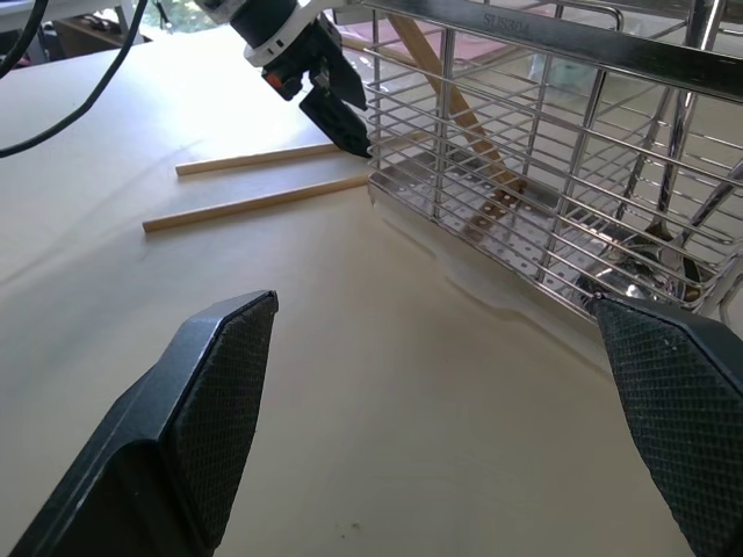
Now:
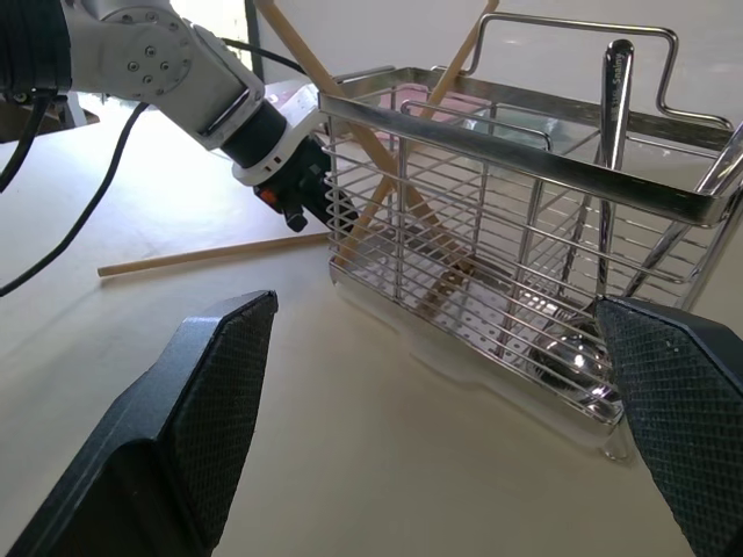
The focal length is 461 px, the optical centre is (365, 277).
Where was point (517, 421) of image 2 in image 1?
[554, 350]
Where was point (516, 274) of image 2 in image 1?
[566, 187]
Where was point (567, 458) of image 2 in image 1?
[605, 391]
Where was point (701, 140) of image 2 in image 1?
out of view
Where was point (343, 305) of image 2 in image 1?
[380, 226]
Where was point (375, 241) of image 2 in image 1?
[419, 161]
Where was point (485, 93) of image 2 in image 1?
out of view
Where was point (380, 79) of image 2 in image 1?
out of view
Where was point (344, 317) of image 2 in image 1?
[380, 237]
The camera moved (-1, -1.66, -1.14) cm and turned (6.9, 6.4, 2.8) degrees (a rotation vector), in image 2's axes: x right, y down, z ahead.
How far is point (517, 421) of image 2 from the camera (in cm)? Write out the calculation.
Match in image 1: (554, 350)
Lens distortion: small
With the camera's turn undone = (554, 350) rotated by (-6.9, -6.4, -2.8) degrees = (505, 396)
Shift in y = 396 - 421 = -25 px
Pixels from centre = 396 - 277 = 119 px
Depth = (focal length × move down - pixels from centre × move ahead) / shift = (461 × (-1.66) - 119 × (-1.14)) / (-25) = (-765.26 - (-135.66)) / (-25) = -629.6 / (-25) = 25.2 cm
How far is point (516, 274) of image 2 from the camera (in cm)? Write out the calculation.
Match in image 1: (566, 187)
Lens distortion: small
With the camera's turn undone = (566, 187) rotated by (-6.9, -6.4, -2.8) degrees = (502, 238)
Shift in y = 238 - 274 = -36 px
Pixels from centre = 238 - 277 = -39 px
Depth = (focal length × move down - pixels from centre × move ahead) / shift = (461 × (-1.66) - (-39) × (-1.14)) / (-36) = (-765.26 - 44.46) / (-36) = -809.72 / (-36) = 22.5 cm
